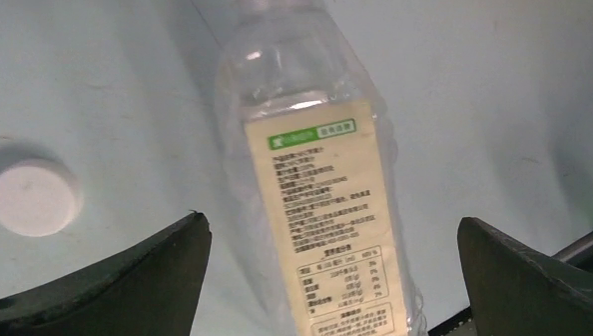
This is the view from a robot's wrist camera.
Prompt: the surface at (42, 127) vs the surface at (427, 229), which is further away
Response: the surface at (427, 229)

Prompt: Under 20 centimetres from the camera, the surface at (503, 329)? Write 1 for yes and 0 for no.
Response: 1

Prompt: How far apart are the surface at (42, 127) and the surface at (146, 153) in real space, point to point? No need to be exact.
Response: 5 centimetres

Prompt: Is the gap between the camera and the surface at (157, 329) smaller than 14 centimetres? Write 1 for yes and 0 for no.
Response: 1

